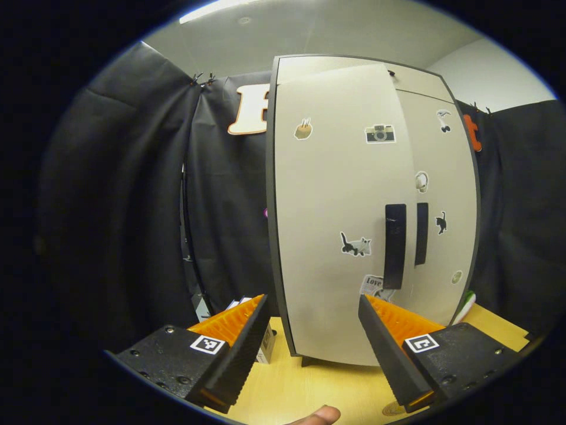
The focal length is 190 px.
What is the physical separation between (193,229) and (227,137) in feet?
1.48

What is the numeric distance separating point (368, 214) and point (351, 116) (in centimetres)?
19.9

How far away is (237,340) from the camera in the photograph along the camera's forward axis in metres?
0.08

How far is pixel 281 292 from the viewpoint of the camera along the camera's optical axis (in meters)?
0.37

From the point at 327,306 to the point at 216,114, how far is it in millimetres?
911

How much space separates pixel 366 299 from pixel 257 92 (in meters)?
0.90

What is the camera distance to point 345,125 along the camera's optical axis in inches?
11.22

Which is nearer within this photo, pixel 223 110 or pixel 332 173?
pixel 332 173

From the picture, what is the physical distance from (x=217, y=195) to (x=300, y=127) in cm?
51.1

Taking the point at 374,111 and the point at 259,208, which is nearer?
the point at 374,111

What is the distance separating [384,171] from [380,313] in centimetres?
24.1

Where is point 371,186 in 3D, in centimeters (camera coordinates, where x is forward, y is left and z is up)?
(27.4, -13.9, 4.9)

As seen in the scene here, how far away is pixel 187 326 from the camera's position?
2.037 ft

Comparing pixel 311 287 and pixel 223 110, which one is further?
pixel 223 110

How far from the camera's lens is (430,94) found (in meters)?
0.27

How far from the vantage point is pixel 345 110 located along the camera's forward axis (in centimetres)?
28.1

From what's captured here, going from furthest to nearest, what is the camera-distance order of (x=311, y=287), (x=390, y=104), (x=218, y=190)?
(x=218, y=190), (x=311, y=287), (x=390, y=104)

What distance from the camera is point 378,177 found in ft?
0.87

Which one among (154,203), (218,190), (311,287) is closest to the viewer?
(311,287)

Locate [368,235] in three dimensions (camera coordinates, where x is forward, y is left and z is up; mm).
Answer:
(284, -139, -43)

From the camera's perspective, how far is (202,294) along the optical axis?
2.400ft

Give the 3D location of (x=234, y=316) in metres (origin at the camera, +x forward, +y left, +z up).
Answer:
(0.108, 0.036, -0.079)

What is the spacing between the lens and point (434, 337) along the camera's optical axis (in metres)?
0.05
